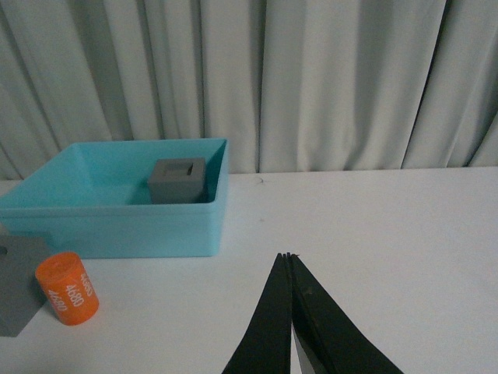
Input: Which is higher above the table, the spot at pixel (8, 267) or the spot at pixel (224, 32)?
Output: The spot at pixel (224, 32) is higher.
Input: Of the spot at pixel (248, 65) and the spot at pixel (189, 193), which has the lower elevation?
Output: It's the spot at pixel (189, 193).
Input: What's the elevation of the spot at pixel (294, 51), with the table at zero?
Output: Its height is 0.256 m.
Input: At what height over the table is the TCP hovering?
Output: I'd estimate 0.266 m.
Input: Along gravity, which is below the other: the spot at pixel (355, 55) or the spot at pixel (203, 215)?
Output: It's the spot at pixel (203, 215).
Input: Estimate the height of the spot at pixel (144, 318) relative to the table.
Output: It's 0.000 m up.
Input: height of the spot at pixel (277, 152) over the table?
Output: It's 0.048 m up.
